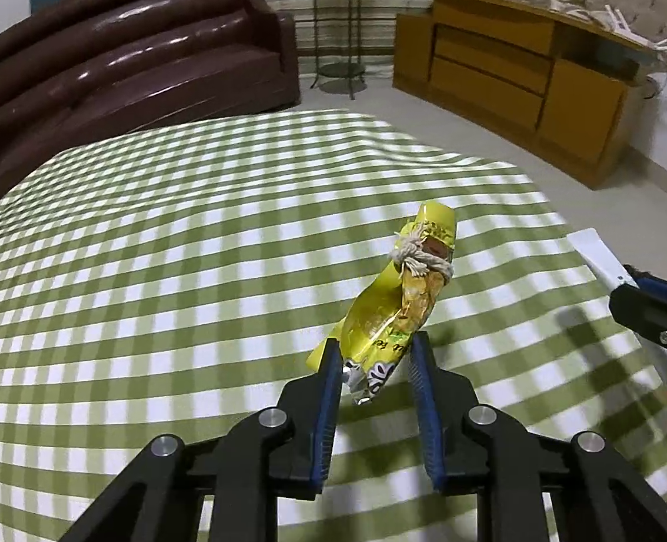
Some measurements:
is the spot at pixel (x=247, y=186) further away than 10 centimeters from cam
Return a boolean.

True

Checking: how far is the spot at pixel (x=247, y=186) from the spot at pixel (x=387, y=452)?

~23.8 centimeters

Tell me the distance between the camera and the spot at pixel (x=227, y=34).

The depth is 171.9 centimeters.

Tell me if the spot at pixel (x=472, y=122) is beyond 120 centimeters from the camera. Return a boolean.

True

